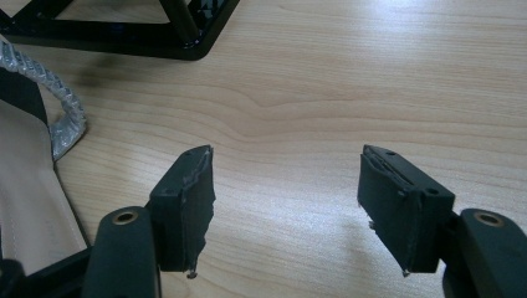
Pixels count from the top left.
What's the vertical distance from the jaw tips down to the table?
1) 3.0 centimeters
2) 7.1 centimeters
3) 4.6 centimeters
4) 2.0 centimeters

3) 4.6 centimeters

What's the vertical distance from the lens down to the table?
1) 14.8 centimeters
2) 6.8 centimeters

1) 14.8 centimeters

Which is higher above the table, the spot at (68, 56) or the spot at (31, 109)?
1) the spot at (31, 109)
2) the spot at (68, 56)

1) the spot at (31, 109)

